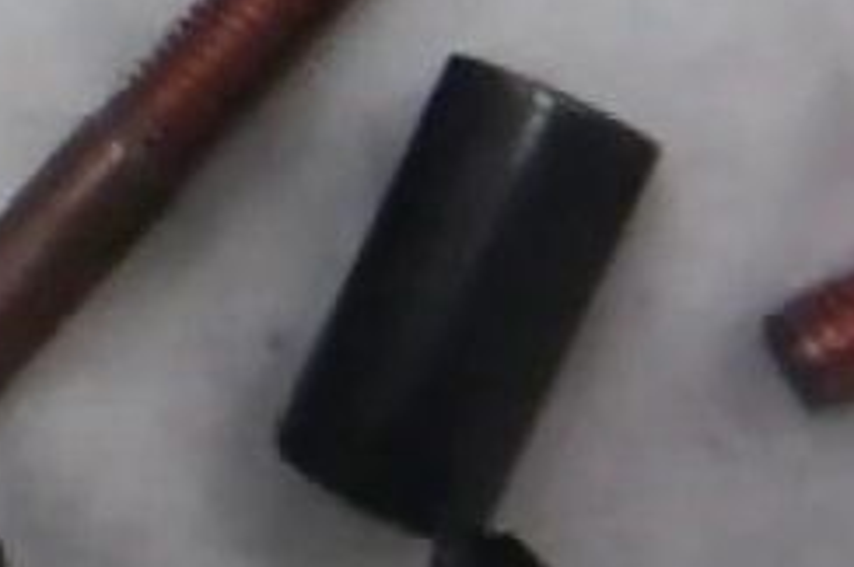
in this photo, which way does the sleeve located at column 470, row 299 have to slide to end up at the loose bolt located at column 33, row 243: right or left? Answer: Left
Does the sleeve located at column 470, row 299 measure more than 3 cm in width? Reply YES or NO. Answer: NO
